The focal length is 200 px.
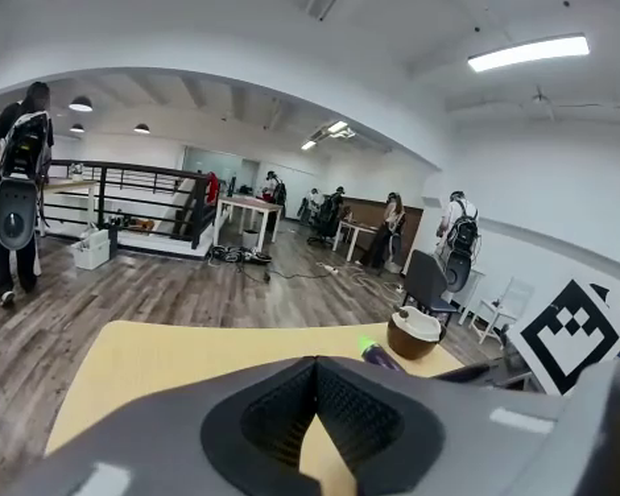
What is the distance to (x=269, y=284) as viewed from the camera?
7.141ft

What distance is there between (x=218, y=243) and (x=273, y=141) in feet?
11.95

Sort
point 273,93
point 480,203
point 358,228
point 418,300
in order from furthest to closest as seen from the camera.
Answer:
point 358,228
point 480,203
point 273,93
point 418,300

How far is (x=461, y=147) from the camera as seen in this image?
2896mm

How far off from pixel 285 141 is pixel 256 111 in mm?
1153

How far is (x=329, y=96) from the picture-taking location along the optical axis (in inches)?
88.69

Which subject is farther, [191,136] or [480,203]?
[191,136]

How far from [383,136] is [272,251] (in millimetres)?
2569

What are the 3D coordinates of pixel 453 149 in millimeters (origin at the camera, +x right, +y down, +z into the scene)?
(2636, -1877, 3038)

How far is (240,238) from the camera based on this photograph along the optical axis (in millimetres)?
3801

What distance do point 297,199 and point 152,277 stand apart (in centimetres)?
480.9

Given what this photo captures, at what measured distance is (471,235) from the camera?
6.330 feet

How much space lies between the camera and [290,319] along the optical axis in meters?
1.61

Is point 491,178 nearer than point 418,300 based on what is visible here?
No

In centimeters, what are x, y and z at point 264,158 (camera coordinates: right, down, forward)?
(-128.5, -252.2, 535.3)

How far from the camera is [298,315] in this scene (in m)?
1.71

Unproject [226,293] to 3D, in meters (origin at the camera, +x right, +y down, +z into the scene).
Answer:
(-0.776, 0.414, 1.736)

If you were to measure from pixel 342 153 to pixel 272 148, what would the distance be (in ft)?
6.88

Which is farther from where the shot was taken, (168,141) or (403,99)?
(168,141)

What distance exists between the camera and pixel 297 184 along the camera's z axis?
19.099 feet

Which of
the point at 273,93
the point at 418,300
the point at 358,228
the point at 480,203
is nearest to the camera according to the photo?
the point at 418,300

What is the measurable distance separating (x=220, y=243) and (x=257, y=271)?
1.20 meters

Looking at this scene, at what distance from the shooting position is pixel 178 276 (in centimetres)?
178.0
